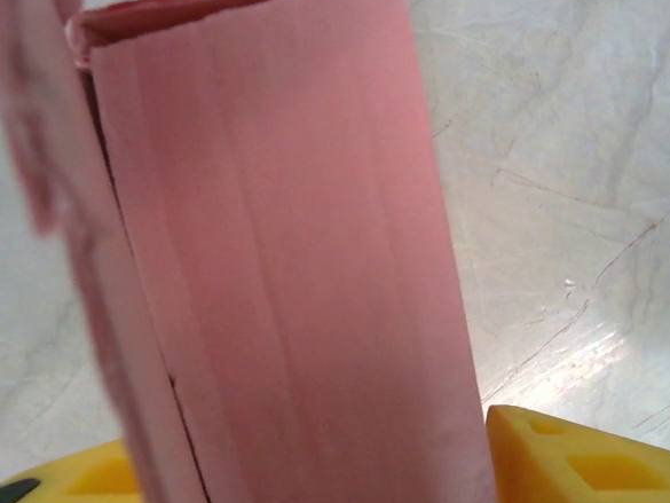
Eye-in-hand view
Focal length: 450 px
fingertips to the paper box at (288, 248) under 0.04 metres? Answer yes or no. No
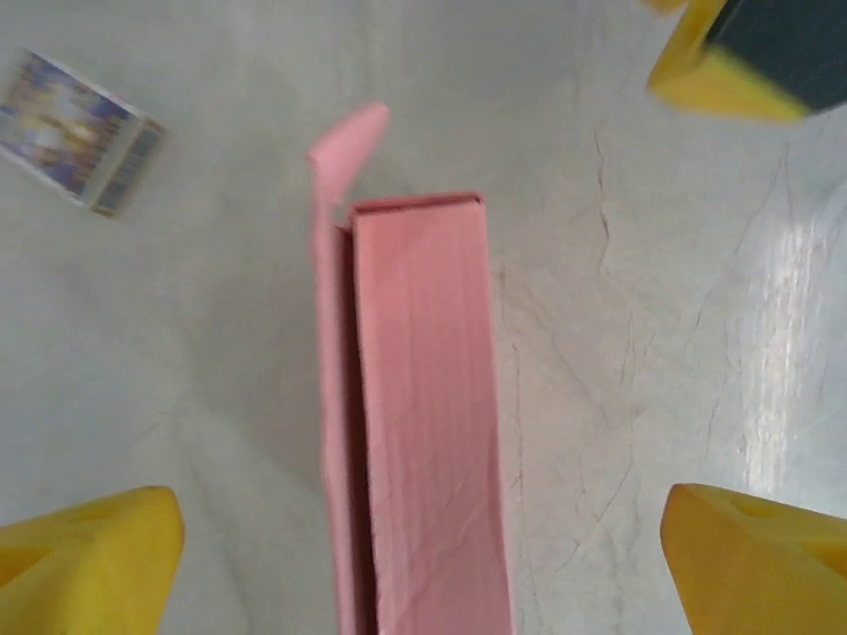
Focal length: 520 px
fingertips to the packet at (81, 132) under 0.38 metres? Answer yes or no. Yes
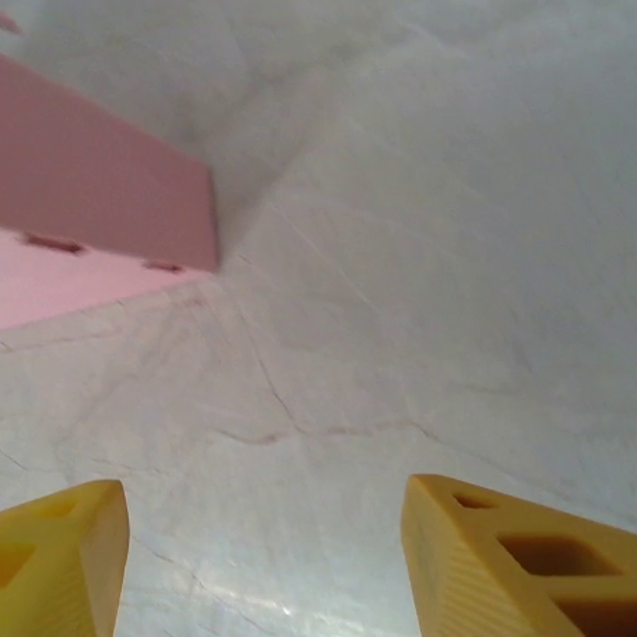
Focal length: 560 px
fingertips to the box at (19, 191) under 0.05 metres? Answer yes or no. No
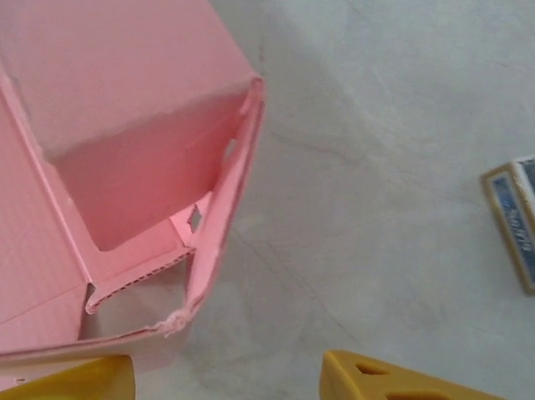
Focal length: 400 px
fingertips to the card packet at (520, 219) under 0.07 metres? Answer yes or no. No
